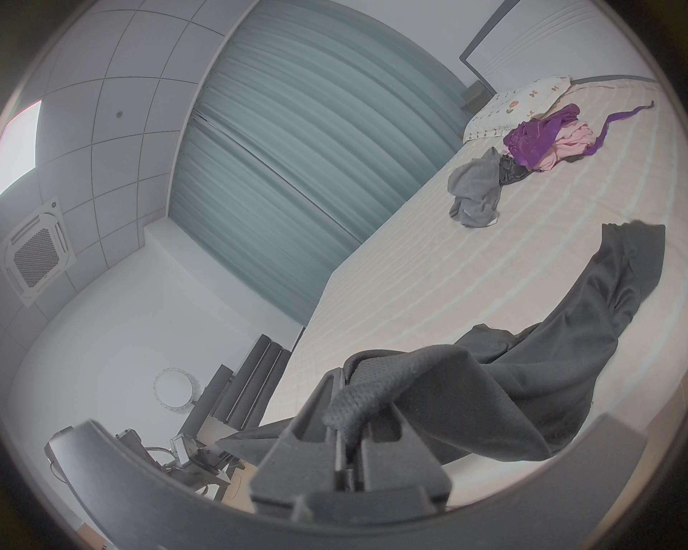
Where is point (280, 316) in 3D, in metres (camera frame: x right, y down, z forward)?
(-0.938, 0.612, 2.672)

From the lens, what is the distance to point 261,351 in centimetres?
218.0

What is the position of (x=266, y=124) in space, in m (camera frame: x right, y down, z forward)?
(-0.713, -1.407, 1.355)

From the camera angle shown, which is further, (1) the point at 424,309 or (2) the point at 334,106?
(2) the point at 334,106

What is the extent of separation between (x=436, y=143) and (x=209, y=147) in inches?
90.58

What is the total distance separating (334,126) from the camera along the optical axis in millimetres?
1304

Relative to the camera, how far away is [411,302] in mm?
478

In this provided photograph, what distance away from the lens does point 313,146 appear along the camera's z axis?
1427mm

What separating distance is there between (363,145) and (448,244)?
1.32 meters

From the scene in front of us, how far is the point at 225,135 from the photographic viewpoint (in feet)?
4.73

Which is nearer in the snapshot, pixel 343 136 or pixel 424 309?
pixel 424 309

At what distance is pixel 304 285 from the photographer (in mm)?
2324

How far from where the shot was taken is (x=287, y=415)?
562mm

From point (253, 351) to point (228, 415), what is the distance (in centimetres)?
82.4

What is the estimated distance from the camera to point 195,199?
1928 millimetres

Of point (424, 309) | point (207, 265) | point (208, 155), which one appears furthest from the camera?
point (207, 265)

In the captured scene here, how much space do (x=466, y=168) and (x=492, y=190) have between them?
0.326 feet

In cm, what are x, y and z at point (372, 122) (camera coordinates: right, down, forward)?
(23.4, -124.1, 123.5)

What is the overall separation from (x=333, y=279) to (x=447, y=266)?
1.15m

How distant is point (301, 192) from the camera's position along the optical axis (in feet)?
5.52

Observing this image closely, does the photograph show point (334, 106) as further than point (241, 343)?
No

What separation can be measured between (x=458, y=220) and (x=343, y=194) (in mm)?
1291

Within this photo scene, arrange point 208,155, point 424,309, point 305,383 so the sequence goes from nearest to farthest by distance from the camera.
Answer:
point 424,309 < point 305,383 < point 208,155
